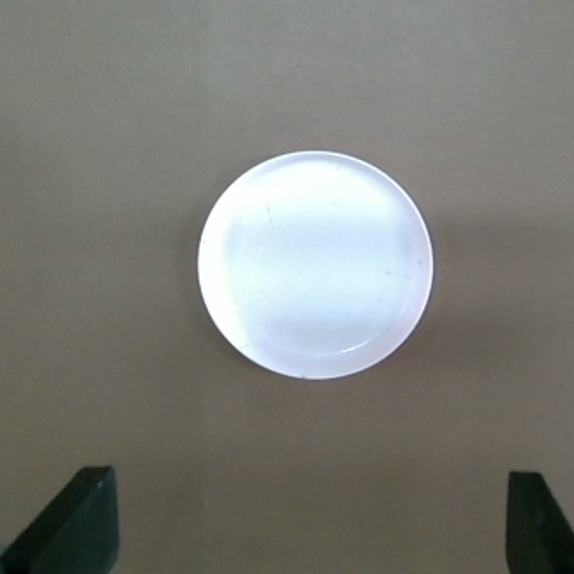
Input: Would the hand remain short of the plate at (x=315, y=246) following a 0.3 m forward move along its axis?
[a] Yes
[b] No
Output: a
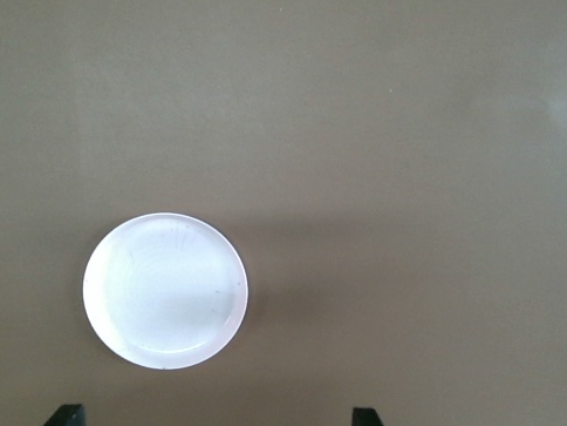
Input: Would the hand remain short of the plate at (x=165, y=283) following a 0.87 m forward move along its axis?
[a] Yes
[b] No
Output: b
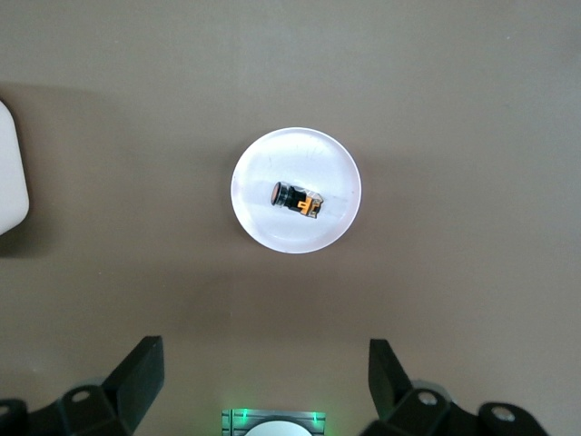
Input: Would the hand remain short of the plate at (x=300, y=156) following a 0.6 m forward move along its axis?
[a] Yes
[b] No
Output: b
